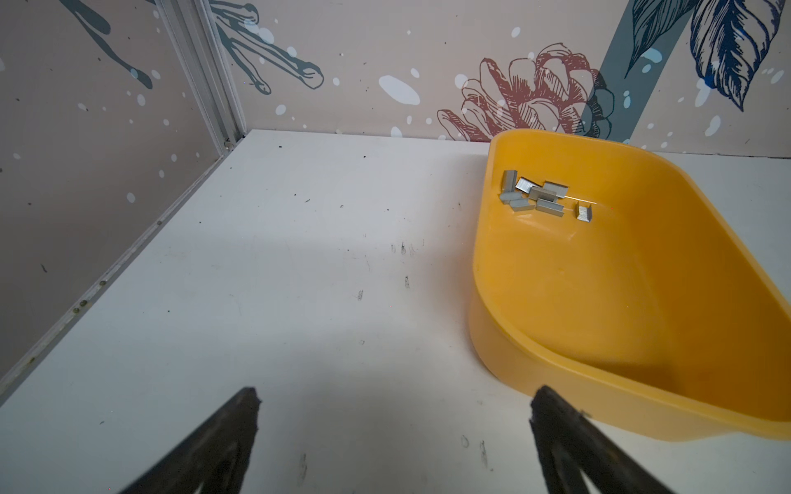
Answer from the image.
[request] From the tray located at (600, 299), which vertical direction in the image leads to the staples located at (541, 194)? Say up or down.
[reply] up
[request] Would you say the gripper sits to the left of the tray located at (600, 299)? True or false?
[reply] true
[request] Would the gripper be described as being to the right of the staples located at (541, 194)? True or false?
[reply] false
